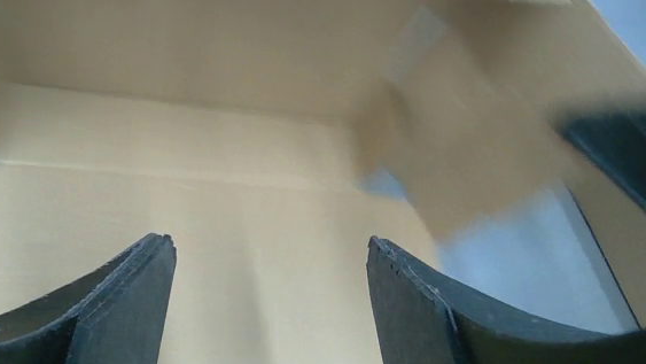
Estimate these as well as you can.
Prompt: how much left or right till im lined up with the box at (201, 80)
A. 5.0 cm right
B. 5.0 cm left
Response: B.

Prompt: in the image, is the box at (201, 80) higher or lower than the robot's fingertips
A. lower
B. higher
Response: B.

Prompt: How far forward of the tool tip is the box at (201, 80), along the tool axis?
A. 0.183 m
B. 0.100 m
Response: A.

